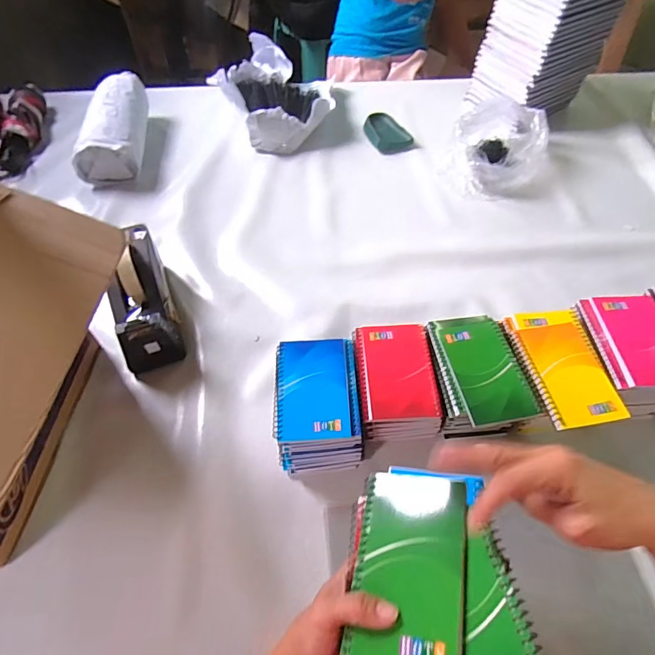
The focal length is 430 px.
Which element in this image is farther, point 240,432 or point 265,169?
point 265,169

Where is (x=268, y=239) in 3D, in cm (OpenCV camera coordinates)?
(-10.2, -15.1, 74.2)

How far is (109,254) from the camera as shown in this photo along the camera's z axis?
1.319 feet

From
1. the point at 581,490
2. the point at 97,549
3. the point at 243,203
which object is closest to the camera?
the point at 581,490

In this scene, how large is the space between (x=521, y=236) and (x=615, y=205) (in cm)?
19.3

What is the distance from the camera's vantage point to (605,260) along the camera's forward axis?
2.329 feet

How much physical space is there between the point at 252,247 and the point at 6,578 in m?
0.529

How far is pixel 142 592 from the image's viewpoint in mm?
451

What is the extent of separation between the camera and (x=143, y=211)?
30.51 inches

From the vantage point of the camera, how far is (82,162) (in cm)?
77.7

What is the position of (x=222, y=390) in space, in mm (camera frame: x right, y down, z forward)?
(-140, 84, 578)

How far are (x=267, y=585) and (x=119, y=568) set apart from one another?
0.161m

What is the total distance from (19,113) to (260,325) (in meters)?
0.683

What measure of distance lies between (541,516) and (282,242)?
0.563 meters

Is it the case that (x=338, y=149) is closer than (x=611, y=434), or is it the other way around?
(x=611, y=434)

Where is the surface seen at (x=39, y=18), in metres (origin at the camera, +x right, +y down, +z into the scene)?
(-0.989, -1.062, 1.482)

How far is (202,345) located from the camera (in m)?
0.628

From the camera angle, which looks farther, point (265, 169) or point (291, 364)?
point (265, 169)

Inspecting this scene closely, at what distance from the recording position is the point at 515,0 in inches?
31.34

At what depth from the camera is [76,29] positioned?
1.630 metres

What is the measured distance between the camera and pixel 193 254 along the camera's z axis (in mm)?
719

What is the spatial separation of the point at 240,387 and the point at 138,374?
14.4cm

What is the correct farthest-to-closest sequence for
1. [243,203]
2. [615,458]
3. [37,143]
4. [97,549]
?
1. [37,143]
2. [243,203]
3. [615,458]
4. [97,549]
